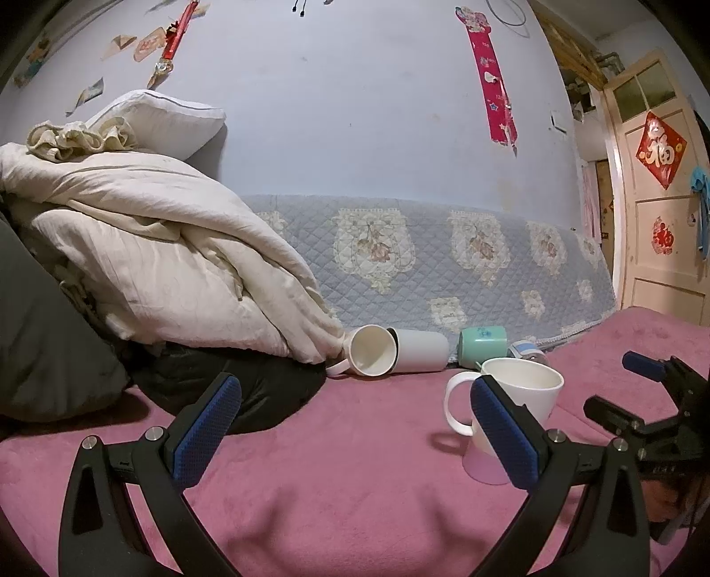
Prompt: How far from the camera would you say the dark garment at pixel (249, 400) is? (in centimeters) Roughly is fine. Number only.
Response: 27

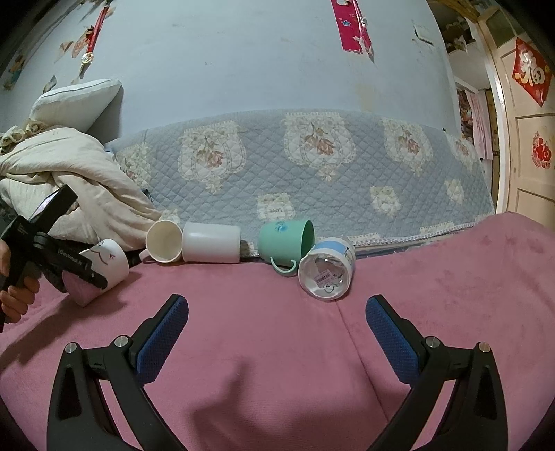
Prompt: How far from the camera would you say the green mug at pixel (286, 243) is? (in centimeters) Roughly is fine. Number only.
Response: 36

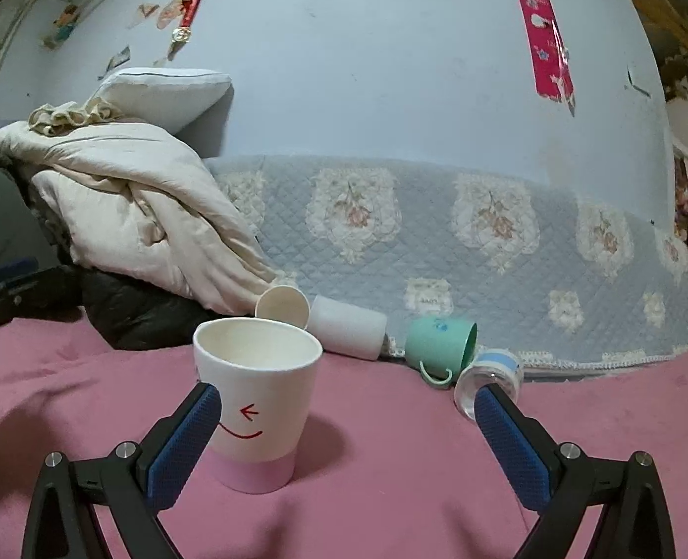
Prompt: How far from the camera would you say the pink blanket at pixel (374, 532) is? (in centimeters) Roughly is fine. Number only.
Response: 15

